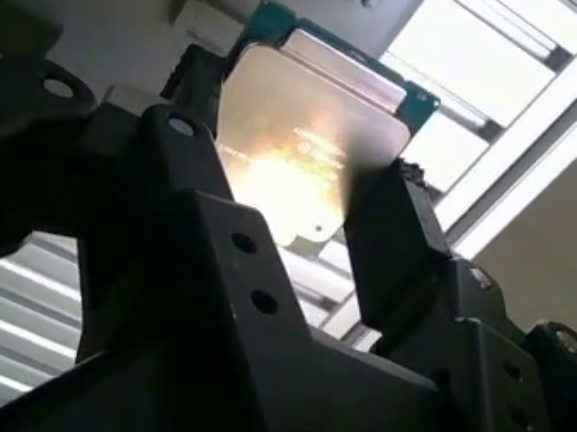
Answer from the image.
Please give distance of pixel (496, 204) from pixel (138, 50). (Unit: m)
Around 0.17 m.

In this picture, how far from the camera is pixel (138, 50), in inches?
Around 10 in.

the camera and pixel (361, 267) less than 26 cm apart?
Yes.

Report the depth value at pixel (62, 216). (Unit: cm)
Around 10 cm.

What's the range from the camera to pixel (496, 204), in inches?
Around 12 in.

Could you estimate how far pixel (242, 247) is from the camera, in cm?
Around 9 cm.

